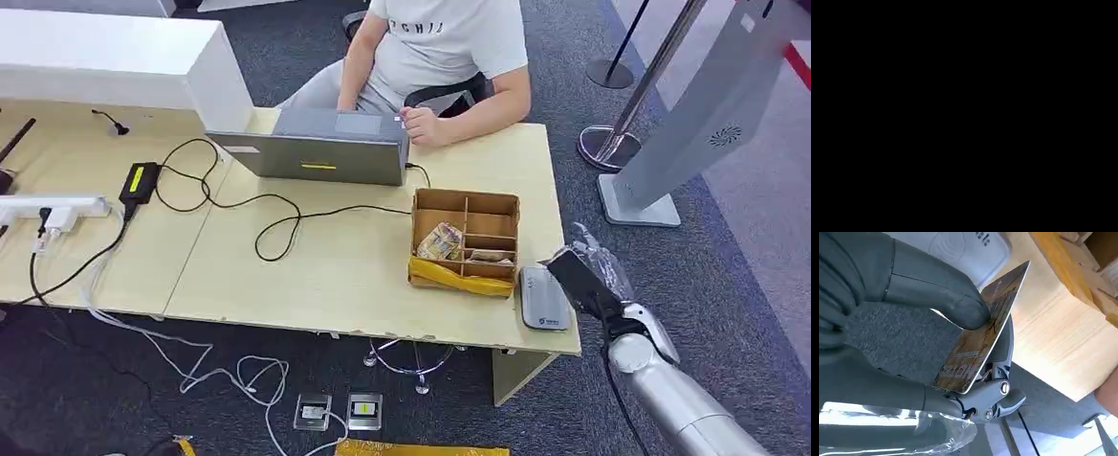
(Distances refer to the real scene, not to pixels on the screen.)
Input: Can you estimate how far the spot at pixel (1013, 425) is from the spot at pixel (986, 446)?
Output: ~139.4 centimetres
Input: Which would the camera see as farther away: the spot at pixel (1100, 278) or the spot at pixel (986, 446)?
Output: the spot at pixel (986, 446)
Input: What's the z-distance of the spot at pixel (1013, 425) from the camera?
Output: ~243.0 centimetres
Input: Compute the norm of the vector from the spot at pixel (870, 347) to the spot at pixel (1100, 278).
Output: ~120.4 centimetres
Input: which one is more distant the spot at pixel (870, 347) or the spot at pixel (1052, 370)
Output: the spot at pixel (870, 347)
